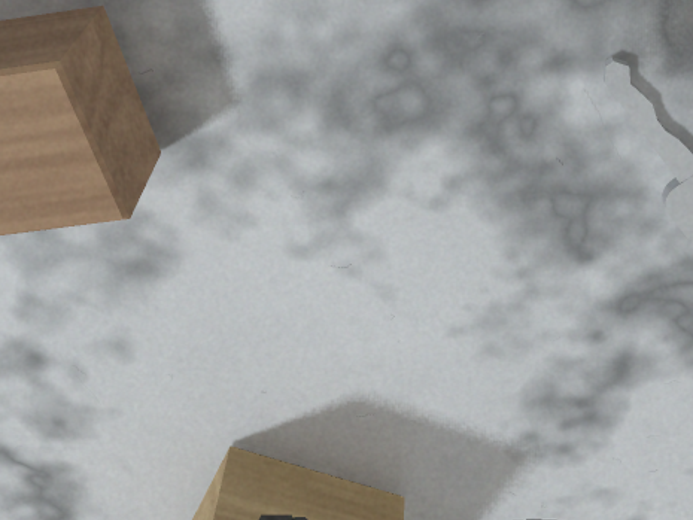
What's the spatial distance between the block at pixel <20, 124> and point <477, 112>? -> 88 millimetres.
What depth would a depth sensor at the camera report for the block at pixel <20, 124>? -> 159 millimetres.
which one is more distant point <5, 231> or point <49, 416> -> Point <49, 416>.
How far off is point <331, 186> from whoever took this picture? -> 194 millimetres.
